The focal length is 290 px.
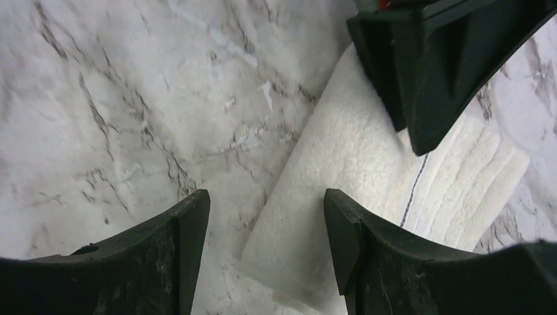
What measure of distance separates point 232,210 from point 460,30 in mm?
148

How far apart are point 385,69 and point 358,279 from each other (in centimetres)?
13.1

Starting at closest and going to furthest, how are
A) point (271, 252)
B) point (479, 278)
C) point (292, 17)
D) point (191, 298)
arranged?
1. point (479, 278)
2. point (191, 298)
3. point (271, 252)
4. point (292, 17)

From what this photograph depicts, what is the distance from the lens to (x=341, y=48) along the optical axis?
0.673ft

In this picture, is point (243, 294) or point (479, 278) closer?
point (479, 278)

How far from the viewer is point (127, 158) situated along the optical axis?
15.5 cm

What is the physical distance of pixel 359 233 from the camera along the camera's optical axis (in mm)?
91

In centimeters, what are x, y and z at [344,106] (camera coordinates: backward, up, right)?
(-17.8, 3.3, 4.0)

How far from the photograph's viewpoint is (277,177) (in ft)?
0.606

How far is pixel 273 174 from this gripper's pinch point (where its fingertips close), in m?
0.036

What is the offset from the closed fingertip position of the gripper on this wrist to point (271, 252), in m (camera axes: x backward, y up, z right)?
(-0.018, -0.037, 0.002)

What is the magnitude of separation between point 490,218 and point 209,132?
21.3 centimetres

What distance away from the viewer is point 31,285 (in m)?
0.045

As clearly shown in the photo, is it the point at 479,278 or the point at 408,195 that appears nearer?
the point at 479,278

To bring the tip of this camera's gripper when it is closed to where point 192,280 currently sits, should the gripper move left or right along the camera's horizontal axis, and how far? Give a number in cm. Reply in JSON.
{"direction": "left", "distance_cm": 3.0}

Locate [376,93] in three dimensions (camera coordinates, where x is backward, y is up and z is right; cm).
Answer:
(-18.2, 4.2, 6.1)

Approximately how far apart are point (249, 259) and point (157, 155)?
8.0 centimetres

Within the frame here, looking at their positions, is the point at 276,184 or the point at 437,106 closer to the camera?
the point at 437,106

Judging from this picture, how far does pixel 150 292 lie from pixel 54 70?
0.133 m

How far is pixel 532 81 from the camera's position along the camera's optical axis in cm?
28.2

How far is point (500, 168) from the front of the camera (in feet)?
0.690

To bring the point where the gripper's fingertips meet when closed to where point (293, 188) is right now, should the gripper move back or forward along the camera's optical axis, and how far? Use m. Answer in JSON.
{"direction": "forward", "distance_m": 0.021}

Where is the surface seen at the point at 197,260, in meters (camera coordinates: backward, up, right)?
(-0.125, -0.045, -0.037)

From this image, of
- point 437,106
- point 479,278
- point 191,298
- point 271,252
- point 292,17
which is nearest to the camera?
point 479,278

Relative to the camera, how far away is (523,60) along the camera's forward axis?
278mm

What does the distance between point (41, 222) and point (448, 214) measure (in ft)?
0.827

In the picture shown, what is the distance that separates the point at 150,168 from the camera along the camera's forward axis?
0.522ft
